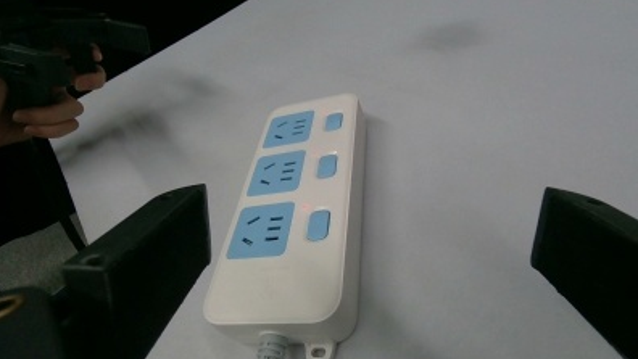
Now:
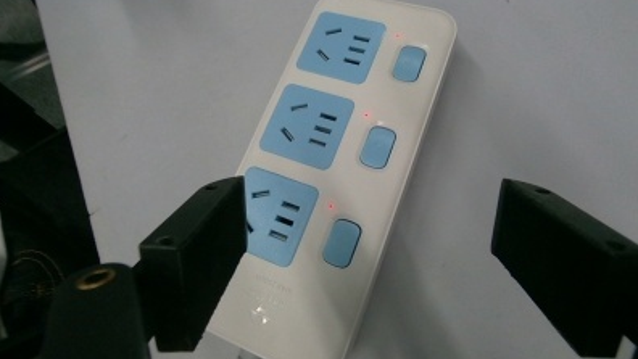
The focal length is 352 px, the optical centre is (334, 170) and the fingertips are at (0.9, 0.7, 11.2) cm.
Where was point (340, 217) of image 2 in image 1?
[313, 211]
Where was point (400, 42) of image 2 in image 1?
[325, 114]
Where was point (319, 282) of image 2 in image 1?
[309, 253]
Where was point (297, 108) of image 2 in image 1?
[268, 167]
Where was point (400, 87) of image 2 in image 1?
[332, 133]
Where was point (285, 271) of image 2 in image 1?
[282, 257]
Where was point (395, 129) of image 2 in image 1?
[335, 153]
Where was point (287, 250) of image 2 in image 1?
[280, 244]
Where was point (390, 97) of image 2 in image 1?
[327, 140]
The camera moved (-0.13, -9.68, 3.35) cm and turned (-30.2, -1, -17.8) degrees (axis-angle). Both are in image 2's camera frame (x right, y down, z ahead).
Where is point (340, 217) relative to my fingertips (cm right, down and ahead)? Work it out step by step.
Same point in image 1: (313, 211)
Lens distortion: small
Corrected for the turn = (313, 211) rotated by (30.2, 1, 17.8) degrees = (336, 11)
Disparity in y = 11 - 217 = -206 px
Pixels from centre = 11 - 170 = -159 px
Depth = (focal length * move down - pixels from centre * move ahead) / disparity = (352 * (-9.68) - (-159) * 3.35) / (-206) = (-3407.36 - (-532.65)) / (-206) = -2874.71 / (-206) = 14.0 cm
Right of the camera = (x - centre x) * depth / focal length = (340 - 334) * 14.0 / 352 = 0.2 cm
Down from the camera = (y - centre y) * depth / focal length = (217 - 170) * 14.0 / 352 = 1.9 cm
Offset = (right, down, depth) - fingertips = (0.2, 1.9, 14.0) - (0.9, 0.7, 11.2) = (-0.7, 1.2, 2.8) cm
Between the fingers? no
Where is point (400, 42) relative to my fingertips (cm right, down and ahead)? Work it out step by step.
Same point in image 1: (325, 114)
Lens distortion: small
Corrected for the turn = (325, 114) rotated by (30.2, 1, 17.8) degrees = (387, -113)
Disparity in y = -113 - 42 = -155 px
Pixels from centre = -113 - 170 = -283 px
Depth = (focal length * move down - pixels from centre * move ahead) / disparity = (352 * (-9.68) - (-283) * 3.35) / (-155) = (-3407.36 - (-948.05)) / (-155) = -2459.31 / (-155) = 15.9 cm
Right of the camera = (x - centre x) * depth / focal length = (400 - 334) * 15.9 / 352 = 3.0 cm
Down from the camera = (y - centre y) * depth / focal length = (42 - 170) * 15.9 / 352 = -5.8 cm
Offset = (right, down, depth) - fingertips = (3.0, -5.8, 15.9) - (0.9, 0.7, 11.2) = (2.1, -6.5, 4.7) cm
Between the fingers? no
